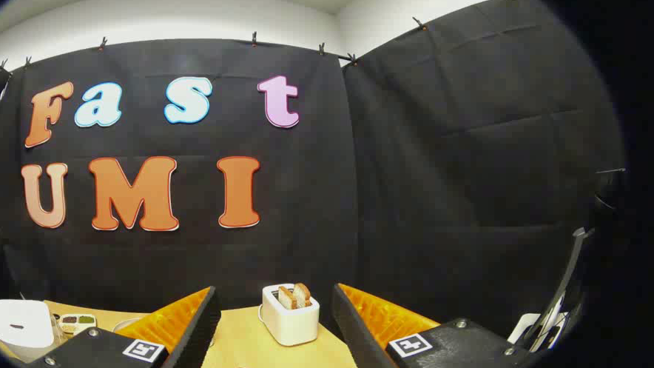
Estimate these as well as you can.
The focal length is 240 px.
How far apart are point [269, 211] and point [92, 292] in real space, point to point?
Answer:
About 90 cm.
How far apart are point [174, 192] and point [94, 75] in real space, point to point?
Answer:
About 72 cm.
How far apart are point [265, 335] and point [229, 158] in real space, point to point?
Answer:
About 72 cm.
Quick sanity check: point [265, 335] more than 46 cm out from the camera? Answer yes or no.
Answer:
Yes.
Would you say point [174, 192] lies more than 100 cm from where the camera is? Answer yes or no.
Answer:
No.
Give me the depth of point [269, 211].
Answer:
About 91 cm.
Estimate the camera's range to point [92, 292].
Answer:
About 50 cm.
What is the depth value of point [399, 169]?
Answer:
About 94 cm.
